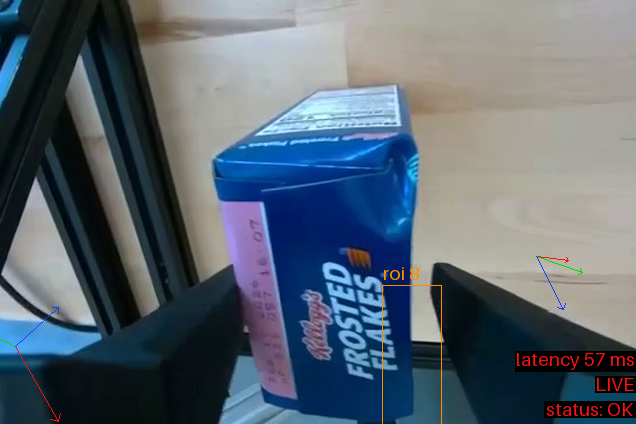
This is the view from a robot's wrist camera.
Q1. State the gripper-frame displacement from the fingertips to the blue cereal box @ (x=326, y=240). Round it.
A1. 0 inches left, 1 inch up, 1 inch back

